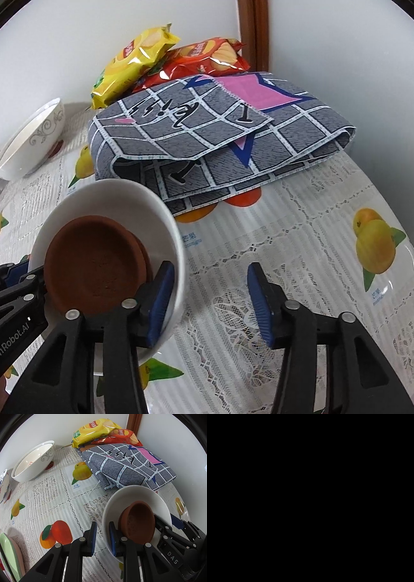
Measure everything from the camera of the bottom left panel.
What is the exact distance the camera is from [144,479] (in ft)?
0.359

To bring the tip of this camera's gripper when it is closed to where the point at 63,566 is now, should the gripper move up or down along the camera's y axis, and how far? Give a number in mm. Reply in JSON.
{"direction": "down", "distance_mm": 20}

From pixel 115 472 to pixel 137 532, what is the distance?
0.364 feet

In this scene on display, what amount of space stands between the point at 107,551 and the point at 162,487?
0.790ft

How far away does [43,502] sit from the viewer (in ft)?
0.513

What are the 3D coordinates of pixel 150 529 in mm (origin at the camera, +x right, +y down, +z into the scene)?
(79, 42, 108)

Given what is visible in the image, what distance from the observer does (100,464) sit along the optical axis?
0.483ft

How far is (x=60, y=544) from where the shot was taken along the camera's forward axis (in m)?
0.063

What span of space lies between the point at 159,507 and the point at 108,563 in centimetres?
13.8

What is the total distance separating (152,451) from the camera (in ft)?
1.025

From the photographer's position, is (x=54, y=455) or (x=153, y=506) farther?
(x=54, y=455)

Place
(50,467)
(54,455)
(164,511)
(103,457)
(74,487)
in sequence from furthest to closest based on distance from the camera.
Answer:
(54,455) → (50,467) → (74,487) → (103,457) → (164,511)

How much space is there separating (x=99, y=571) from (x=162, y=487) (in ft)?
0.915

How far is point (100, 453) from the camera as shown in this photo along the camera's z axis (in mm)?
170

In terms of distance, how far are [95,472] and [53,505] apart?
0.394ft

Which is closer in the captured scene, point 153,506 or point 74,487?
point 153,506

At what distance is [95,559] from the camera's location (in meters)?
0.121

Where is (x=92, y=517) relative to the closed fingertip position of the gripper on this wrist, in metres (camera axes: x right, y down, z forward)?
(-0.019, -0.008, 0.022)

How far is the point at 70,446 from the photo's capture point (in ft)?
0.857

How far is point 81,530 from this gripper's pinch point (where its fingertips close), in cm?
4.3

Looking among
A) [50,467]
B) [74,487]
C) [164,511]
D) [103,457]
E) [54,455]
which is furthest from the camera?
[54,455]

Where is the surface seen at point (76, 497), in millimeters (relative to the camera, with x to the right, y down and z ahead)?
(-57, -15, 167)

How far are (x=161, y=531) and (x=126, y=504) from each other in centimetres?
7.7

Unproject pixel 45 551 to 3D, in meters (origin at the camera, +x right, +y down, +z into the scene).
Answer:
(-0.121, 0.102, 0.114)

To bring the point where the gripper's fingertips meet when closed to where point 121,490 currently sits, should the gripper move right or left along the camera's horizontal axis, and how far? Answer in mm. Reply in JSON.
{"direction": "right", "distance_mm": 28}

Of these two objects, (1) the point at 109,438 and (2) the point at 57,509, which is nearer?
(2) the point at 57,509

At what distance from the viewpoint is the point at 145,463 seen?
19.1 cm
